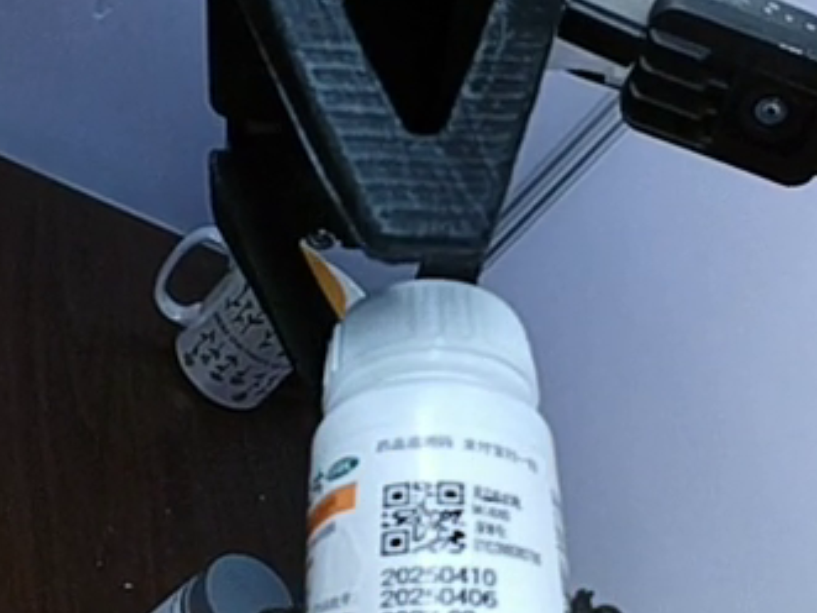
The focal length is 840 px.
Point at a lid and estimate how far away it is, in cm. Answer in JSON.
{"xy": [423, 327], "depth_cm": 10.6}
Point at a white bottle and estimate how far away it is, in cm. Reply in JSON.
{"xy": [440, 567], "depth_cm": 8.0}
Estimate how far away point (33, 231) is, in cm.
60.8
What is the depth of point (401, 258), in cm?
9.6
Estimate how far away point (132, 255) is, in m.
0.679
